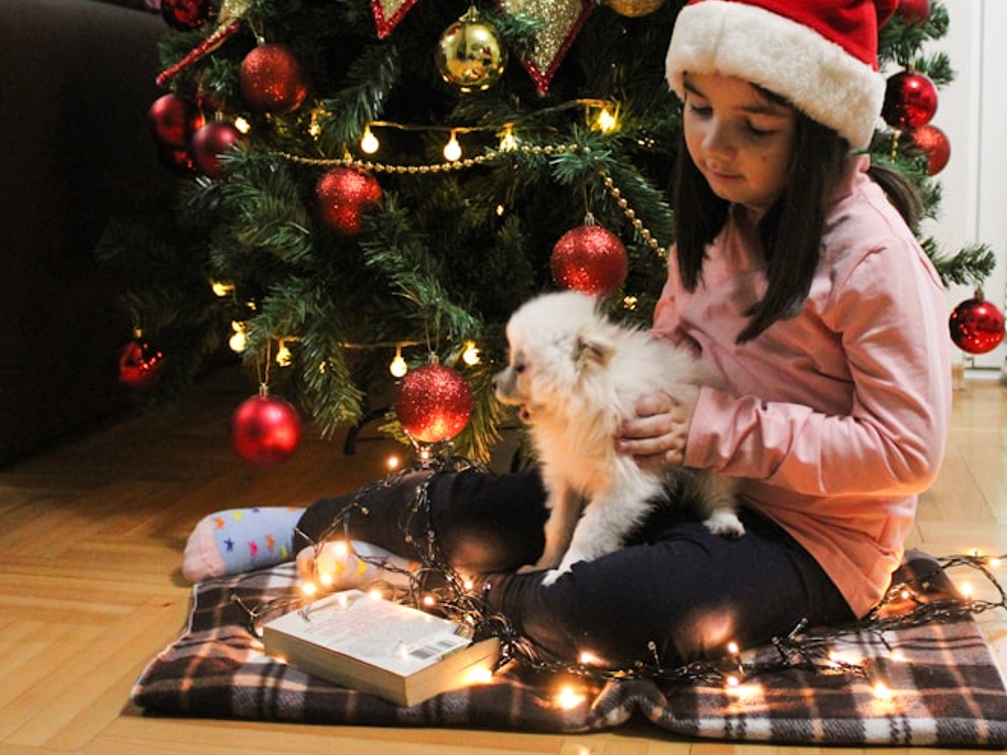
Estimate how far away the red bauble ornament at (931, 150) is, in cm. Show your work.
Opposite edges: (922, 126), (944, 170)
Physical span ≈ 8.0 cm
Apparent span = √((944 − 922)² + (170 − 126)²) = 49 px
Focal length ≈ 1260 px
Distance = focal length × physical span ÷ apparent span = 1260 × 8.0 ÷ 49 = 205.7 cm
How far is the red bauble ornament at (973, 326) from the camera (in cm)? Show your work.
Opposite edges: (956, 305), (997, 348)
Physical span ≈ 9.8 cm
Apparent span = √((997 − 956)² + (348 − 305)²) = 59 px
Distance = focal length × physical span ÷ apparent span = 1260 × 9.8 ÷ 59 = 209.3 cm
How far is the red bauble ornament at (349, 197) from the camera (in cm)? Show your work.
Opposite edges: (349, 166), (349, 236)
Physical span ≈ 9.8 cm
Apparent span = 236 − 166 = 70 px
Distance = focal length × physical span ÷ apparent span = 1260 × 9.8 ÷ 70 = 176.4 cm
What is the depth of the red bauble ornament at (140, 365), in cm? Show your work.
Opposite edges: (140, 337), (140, 388)
Physical span ≈ 8.2 cm
Apparent span = 388 − 337 = 51 px
Distance = focal length × physical span ÷ apparent span = 1260 × 8.2 ÷ 51 = 202.6 cm
